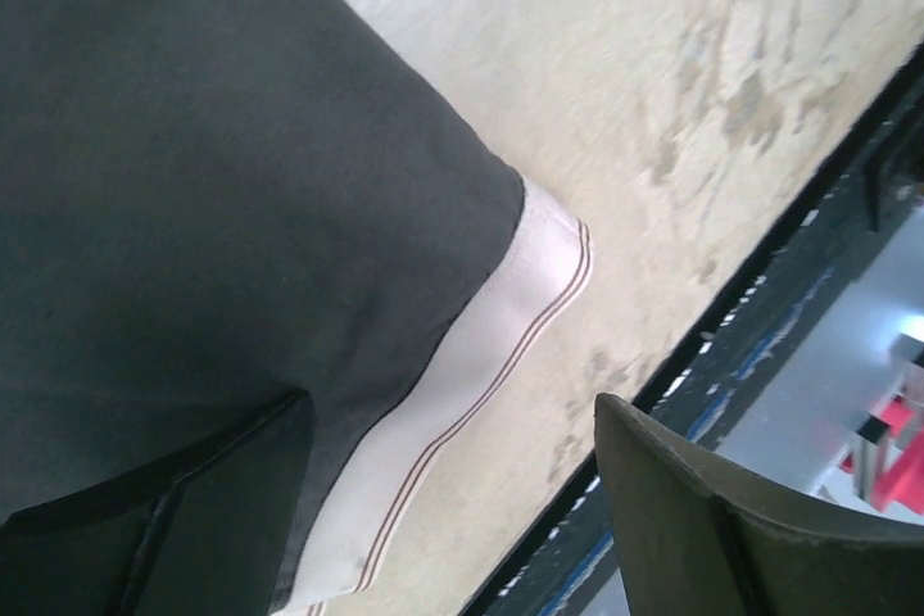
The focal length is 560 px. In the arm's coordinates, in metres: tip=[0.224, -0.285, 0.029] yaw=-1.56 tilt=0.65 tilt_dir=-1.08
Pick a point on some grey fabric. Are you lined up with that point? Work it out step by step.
Grey fabric: pixel (222, 211)
Where the gripper would land if lowered straight down: (421, 371)
Error right in the image ≈ -0.041 m
Error up in the image ≈ 0.057 m
Image right, in the arm's axes = (cos(yaw), sin(yaw)) = (cos(-1.56), sin(-1.56)) = (0.011, -1.000)
Image up, in the arm's axes = (-sin(yaw), cos(yaw)) = (1.000, 0.011)
Move = error right × image right + error up × image up = -0.041 × (0.011, -1.000) + 0.057 × (1.000, 0.011) = (0.057, 0.042) m
New position = tip + move = (0.224, -0.285) + (0.057, 0.042) = (0.281, -0.243) m
Distance to move = √(0.057² + 0.042²) = 0.071 m
Lined up (within 0.02 m)? 0.071 ≥ 0.02, so no
